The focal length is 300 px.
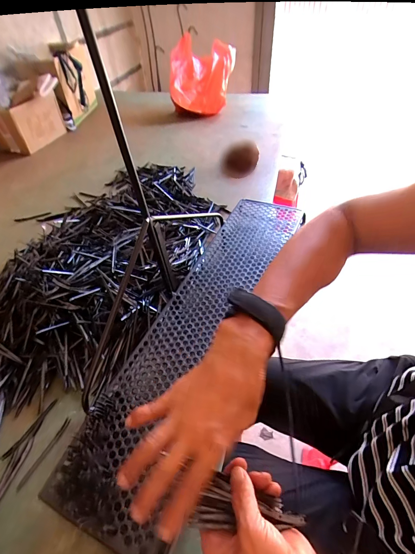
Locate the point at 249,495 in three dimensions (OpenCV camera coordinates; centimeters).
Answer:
(3.5, 18.4, 25.5)

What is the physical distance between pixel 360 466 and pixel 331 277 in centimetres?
24.4

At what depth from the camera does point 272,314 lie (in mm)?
281

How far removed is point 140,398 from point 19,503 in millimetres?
203

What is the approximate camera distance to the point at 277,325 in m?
0.28

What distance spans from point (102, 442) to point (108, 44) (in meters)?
1.64

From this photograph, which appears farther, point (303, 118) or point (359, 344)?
point (359, 344)

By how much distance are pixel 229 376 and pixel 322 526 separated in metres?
0.27

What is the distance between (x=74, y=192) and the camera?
845 millimetres

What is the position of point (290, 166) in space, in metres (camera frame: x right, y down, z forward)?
(0.327, -0.433, 1.191)

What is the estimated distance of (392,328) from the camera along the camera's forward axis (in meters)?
1.02

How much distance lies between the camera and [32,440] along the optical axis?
17.11 inches

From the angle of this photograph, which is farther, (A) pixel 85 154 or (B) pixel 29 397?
(A) pixel 85 154

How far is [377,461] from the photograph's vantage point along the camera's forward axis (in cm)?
36.8

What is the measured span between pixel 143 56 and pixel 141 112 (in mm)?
538

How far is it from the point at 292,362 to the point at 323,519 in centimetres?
23.2

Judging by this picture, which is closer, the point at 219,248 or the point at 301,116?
the point at 219,248

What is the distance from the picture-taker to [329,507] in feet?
1.25

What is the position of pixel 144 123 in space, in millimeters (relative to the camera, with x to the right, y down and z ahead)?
(-253, -619, 1216)

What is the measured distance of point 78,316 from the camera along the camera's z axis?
0.51 m

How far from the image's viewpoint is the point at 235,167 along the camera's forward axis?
0.92 metres

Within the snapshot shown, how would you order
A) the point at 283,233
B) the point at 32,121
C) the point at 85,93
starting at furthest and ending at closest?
the point at 85,93 > the point at 32,121 > the point at 283,233

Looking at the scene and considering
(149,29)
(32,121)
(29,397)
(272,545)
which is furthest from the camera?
(149,29)
